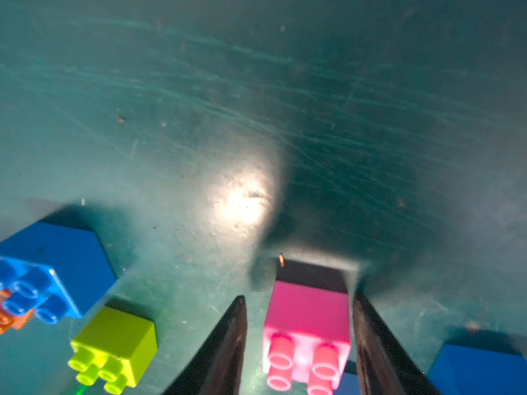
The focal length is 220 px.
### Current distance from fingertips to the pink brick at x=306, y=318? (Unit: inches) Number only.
0.6

